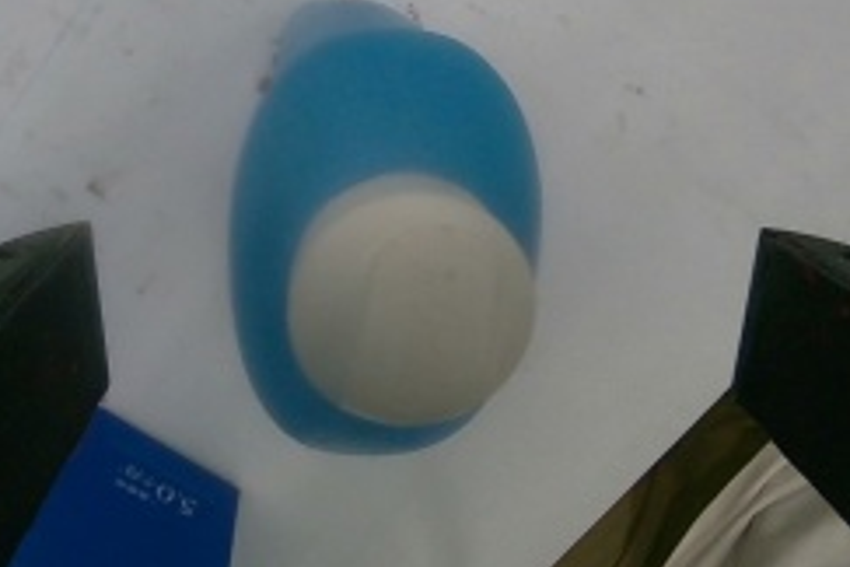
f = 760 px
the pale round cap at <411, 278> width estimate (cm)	3.1
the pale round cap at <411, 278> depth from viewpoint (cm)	9.1
